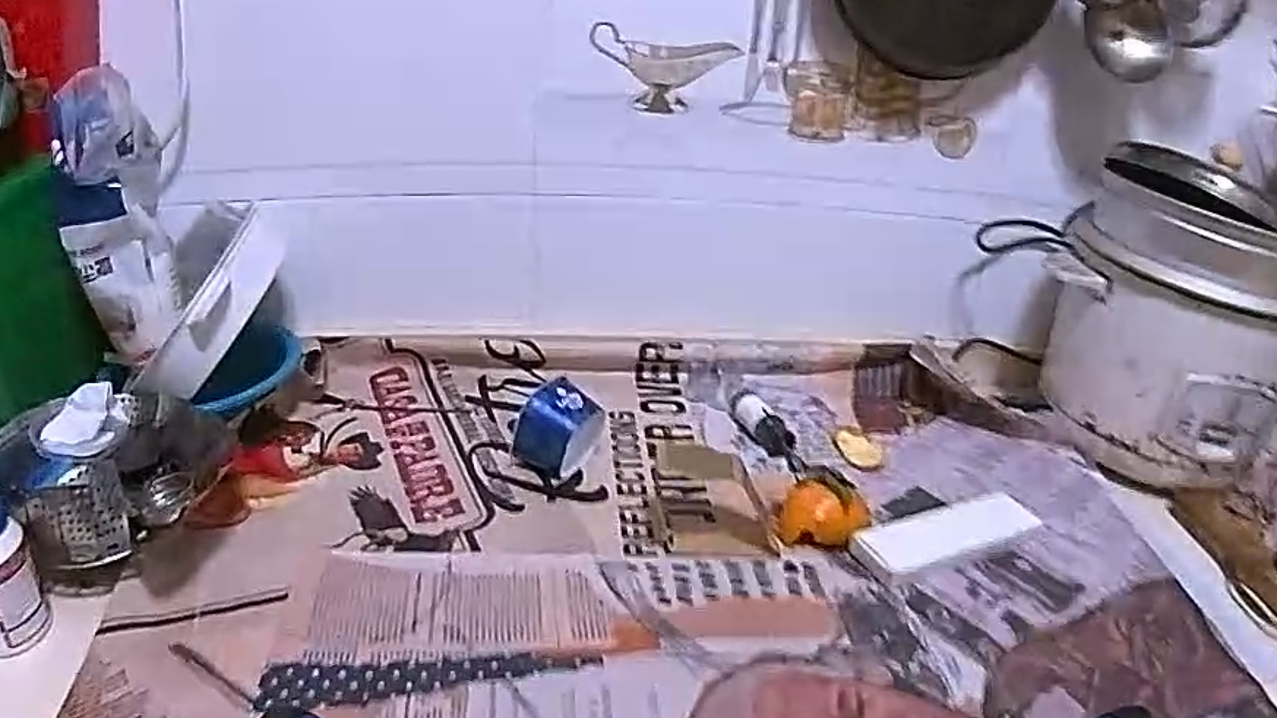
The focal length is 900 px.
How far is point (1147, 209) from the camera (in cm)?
66.3
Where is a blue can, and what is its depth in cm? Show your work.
Position in the image: (556, 426)
Endpoints: (529, 467), (585, 392)
Size in the image = √((585 - 529)² + (467 - 392)²) = 94 px
Real size ≈ 7.0 cm
Depth = focal length · real size / size in the image = 900 · 7.0 / 94 = 67.0 cm
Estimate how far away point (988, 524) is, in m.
0.655
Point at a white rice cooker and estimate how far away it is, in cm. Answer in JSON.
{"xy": [1189, 294], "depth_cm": 64.7}
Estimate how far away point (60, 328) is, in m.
0.545
